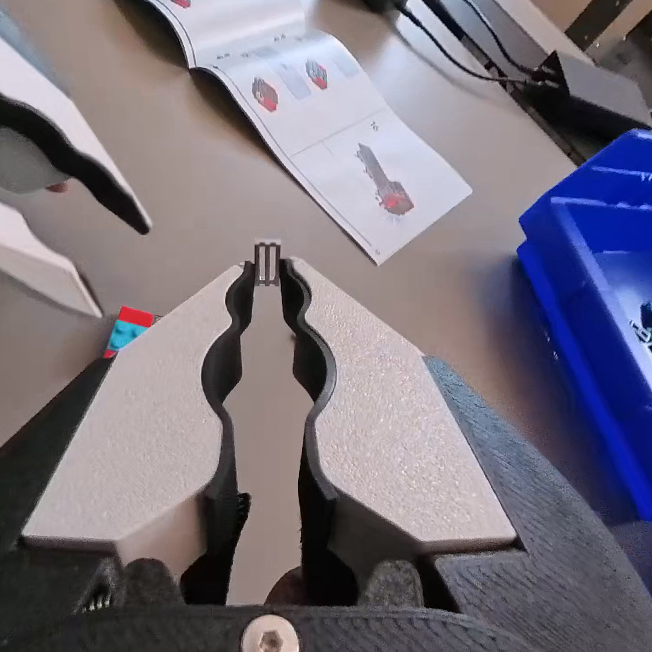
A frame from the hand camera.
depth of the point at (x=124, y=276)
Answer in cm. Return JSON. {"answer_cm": 24.3}
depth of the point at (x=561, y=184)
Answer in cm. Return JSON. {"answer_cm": 31.8}
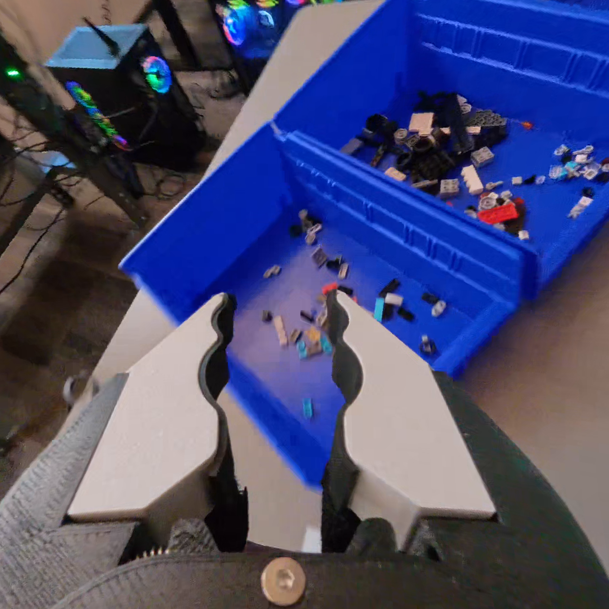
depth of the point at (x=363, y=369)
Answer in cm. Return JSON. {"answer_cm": 9.5}
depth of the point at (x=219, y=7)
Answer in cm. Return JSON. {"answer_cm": 148.4}
